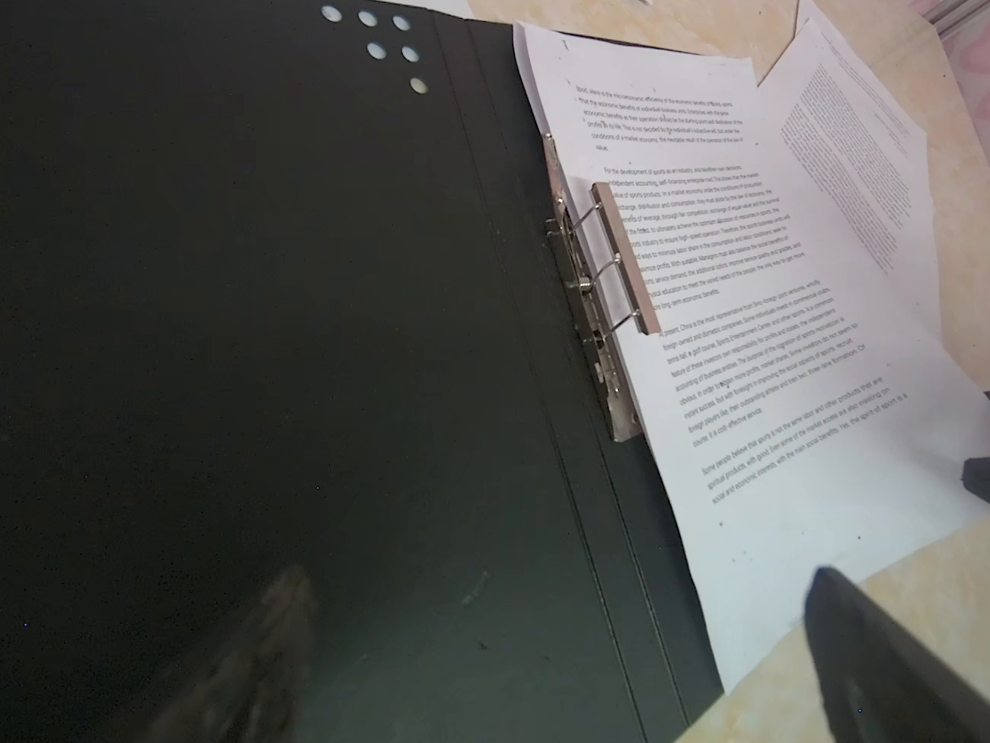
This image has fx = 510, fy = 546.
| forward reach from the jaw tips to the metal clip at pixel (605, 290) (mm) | 147 |
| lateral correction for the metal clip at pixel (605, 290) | right |
